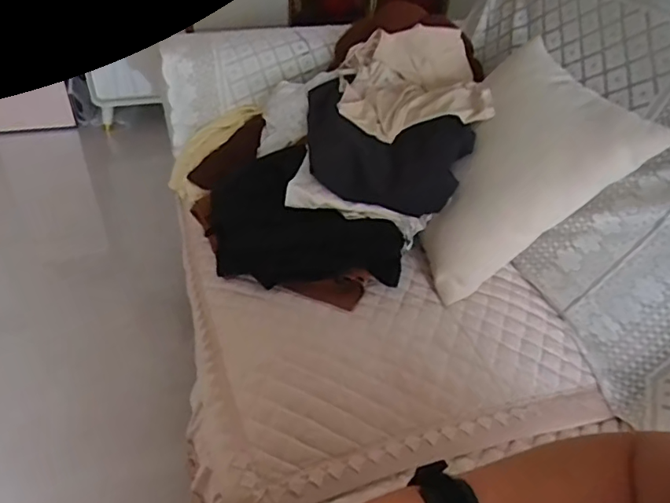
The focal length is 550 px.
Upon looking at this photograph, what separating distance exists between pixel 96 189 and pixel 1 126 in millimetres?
429

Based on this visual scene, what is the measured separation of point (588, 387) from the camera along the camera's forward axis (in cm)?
82.1

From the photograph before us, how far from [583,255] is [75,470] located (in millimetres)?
1024

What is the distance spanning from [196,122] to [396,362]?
30.76 inches

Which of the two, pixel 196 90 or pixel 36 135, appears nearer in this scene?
pixel 196 90

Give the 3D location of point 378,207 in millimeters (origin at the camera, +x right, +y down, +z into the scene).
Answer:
(74, -75, 927)

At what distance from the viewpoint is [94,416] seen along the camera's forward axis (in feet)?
4.206

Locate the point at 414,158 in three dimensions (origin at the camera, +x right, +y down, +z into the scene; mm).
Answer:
(132, -156, 920)

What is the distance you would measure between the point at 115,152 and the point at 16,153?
1.305ft

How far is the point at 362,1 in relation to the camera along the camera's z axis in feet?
7.120

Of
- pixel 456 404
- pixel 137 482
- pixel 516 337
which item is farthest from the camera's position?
pixel 137 482

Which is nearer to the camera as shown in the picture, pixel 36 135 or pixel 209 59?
pixel 209 59

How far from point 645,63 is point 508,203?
29.8cm

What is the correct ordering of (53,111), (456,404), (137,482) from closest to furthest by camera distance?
(456,404), (137,482), (53,111)

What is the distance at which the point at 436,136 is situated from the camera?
35.90 inches

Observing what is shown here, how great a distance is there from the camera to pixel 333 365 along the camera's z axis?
79.4cm

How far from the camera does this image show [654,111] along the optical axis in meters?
0.848

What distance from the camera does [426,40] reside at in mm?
1105

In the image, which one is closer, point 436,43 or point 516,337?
point 516,337

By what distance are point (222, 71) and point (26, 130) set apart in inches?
56.61

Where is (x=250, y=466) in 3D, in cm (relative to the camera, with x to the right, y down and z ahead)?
(-10.7, 27.2, 69.4)

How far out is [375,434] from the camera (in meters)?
0.732

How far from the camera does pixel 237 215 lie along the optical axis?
0.922 m
